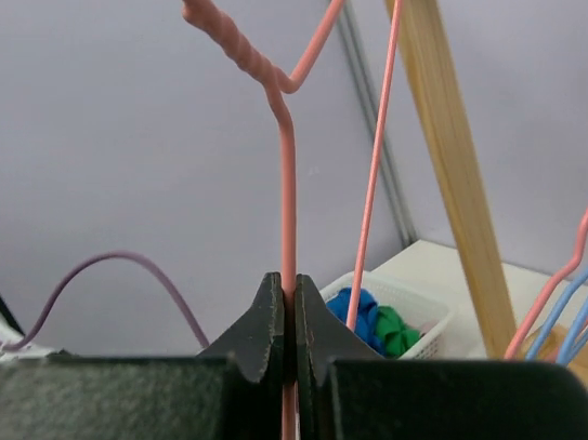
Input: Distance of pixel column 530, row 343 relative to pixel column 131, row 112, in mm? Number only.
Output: 740
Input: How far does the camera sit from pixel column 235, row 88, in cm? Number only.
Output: 83.3
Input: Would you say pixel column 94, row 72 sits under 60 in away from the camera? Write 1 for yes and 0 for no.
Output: 1
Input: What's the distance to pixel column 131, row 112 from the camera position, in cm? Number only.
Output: 75.3
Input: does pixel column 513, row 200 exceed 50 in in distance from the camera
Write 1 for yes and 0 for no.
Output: 0
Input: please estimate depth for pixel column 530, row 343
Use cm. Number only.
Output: 59.3
